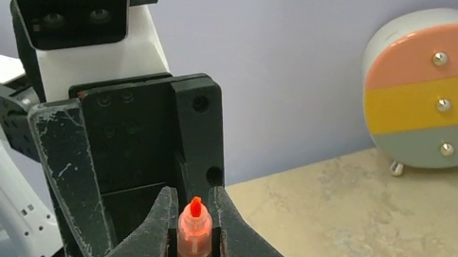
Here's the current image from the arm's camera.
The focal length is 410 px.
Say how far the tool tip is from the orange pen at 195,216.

Roughly 1.4 inches.

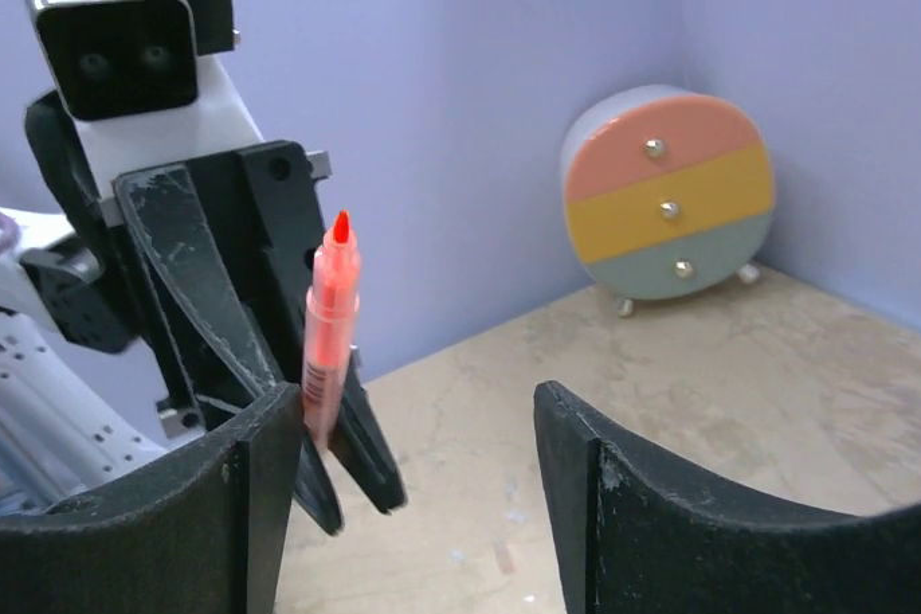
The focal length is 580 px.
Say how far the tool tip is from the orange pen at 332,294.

Roughly 1.7 inches.

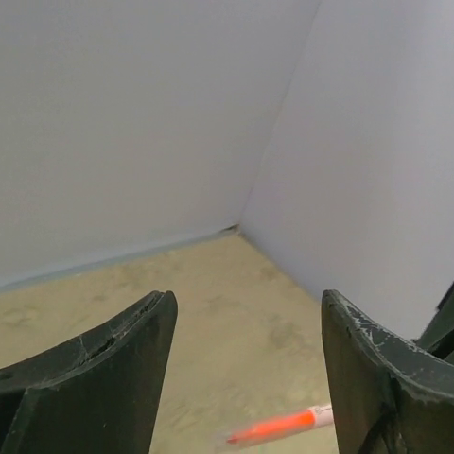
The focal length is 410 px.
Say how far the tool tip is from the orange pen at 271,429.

Roughly 2.6 inches.

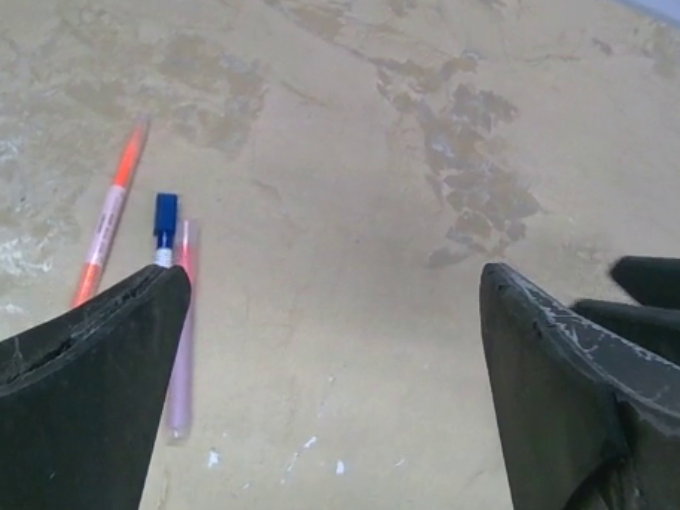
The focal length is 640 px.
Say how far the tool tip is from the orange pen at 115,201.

Roughly 10.1 inches.

